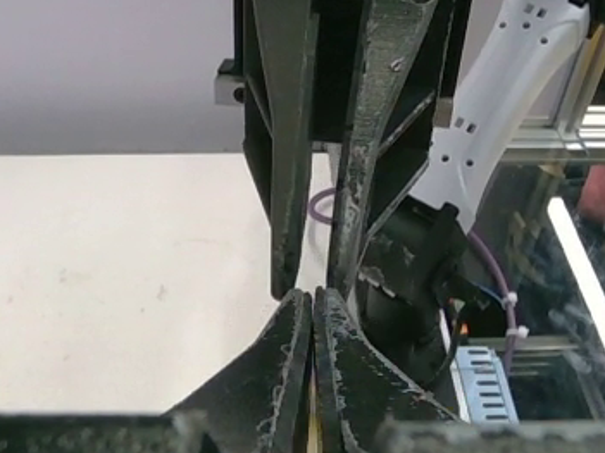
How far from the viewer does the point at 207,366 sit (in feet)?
1.849

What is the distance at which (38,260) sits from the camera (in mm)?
642

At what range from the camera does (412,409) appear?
0.268 feet

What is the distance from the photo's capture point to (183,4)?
2.269ft

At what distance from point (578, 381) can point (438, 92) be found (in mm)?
441

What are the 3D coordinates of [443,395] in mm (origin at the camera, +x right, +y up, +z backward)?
(115, -138, -550)

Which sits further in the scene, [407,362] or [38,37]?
[38,37]

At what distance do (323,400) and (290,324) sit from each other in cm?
3.2

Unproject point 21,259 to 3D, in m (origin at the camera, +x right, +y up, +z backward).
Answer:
(-0.266, -0.031, -0.643)

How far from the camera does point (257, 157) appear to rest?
21.2 centimetres

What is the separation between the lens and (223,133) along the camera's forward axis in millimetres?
806

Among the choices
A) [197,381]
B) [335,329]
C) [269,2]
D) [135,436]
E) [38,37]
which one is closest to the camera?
[135,436]

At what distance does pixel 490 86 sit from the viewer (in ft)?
1.591

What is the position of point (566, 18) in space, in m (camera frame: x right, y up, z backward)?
(0.188, 0.149, -0.475)

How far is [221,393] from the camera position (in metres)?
0.088

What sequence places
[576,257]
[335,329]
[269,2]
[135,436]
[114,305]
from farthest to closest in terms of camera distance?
[576,257] > [114,305] > [269,2] > [335,329] > [135,436]

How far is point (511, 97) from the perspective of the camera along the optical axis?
0.484m

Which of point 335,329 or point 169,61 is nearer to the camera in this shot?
point 335,329

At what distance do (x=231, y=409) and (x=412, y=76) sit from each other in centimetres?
13.3

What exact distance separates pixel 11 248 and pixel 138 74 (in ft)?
0.766

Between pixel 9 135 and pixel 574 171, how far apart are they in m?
0.658

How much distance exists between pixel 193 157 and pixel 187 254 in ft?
0.483
